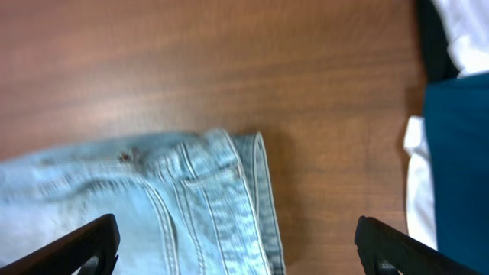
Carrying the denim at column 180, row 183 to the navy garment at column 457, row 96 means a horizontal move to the right in the frame.
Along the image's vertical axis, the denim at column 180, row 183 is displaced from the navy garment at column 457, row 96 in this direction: down.
